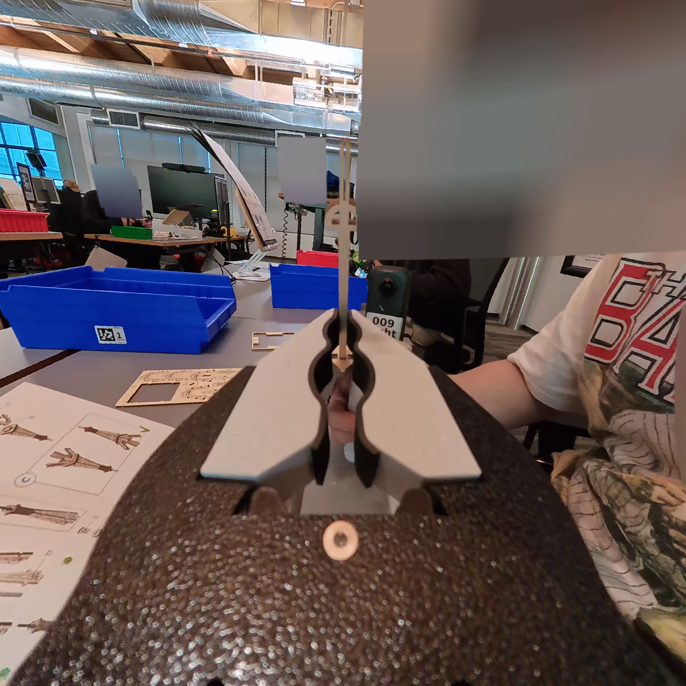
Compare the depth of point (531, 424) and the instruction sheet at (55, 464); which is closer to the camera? instruction sheet at (55, 464)
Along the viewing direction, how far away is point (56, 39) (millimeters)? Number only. 4185
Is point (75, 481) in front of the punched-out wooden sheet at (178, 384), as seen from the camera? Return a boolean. true
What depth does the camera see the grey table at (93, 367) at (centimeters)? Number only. 41.2
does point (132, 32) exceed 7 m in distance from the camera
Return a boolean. false
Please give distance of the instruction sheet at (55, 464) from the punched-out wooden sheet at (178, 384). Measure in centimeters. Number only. 18.7
